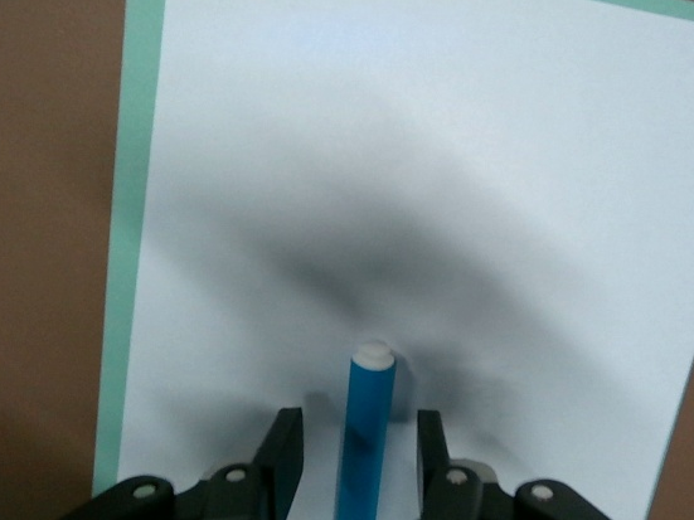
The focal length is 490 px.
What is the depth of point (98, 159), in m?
0.17
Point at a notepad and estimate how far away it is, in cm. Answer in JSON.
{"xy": [494, 185], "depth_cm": 17.3}
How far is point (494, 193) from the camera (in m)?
0.17
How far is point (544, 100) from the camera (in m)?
0.17
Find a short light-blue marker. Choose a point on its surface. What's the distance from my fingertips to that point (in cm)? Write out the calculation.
Where the fingertips would meet: pixel (362, 440), depth ≈ 16.4 cm
Short light-blue marker: pixel (363, 456), depth ≈ 17.7 cm
Forward = object depth − fingertip depth = 17.7 − 16.4 = 1.3 cm
Right of the fingertips ≈ -0.1 cm
Down from the fingertips ≈ 1.1 cm
Distance = √(forward² + right² + down²) = √(1.3² + (-0.1)² + 1.1²) = 1.7 cm
